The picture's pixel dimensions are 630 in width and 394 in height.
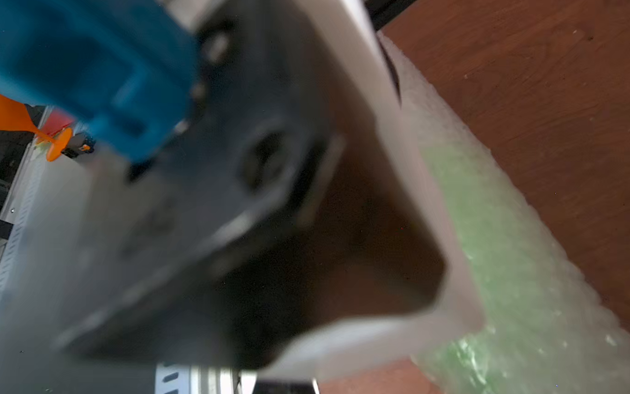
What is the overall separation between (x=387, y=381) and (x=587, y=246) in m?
0.131

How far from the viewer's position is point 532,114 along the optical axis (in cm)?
22.0

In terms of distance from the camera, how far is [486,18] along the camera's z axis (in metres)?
0.263

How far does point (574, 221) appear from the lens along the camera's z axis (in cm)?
18.9

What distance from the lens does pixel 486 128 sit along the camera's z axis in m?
0.229

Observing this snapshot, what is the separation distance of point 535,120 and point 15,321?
63.0 centimetres

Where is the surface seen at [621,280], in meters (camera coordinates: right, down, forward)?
(0.152, 0.038, 0.171)

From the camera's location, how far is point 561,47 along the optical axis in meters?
0.228

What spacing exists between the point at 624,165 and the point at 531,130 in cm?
4.8

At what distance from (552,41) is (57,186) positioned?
2.240 ft

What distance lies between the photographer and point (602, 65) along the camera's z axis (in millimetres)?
213

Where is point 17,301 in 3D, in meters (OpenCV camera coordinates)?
(-0.435, 0.143, 0.419)

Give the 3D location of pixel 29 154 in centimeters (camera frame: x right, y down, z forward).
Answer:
(-63.4, -8.7, 62.9)

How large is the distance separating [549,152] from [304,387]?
207mm

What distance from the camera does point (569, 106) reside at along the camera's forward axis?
0.697 ft

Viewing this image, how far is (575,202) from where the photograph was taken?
19.2 centimetres

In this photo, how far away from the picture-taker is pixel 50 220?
0.468 metres

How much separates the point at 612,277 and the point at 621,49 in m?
0.138
